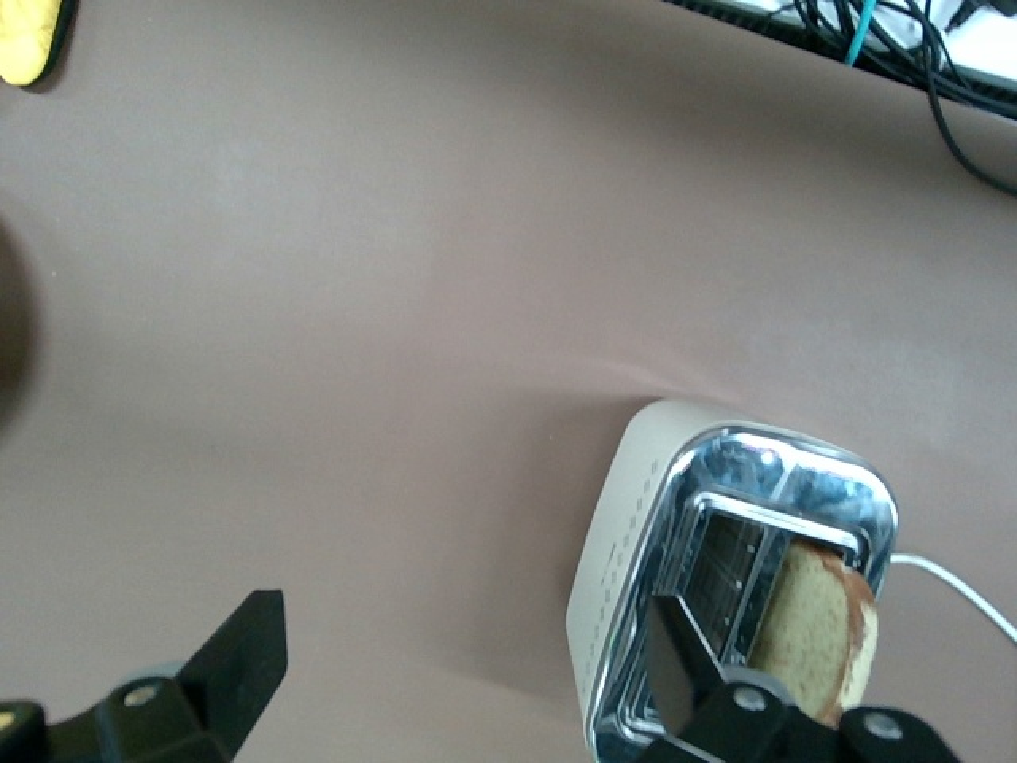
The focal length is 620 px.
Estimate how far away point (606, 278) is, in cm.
54.0
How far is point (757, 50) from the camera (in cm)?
52.7
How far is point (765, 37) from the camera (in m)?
0.527
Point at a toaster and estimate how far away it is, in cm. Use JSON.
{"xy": [638, 557], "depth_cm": 37.9}
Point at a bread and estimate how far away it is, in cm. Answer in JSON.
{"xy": [814, 628], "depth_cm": 35.6}
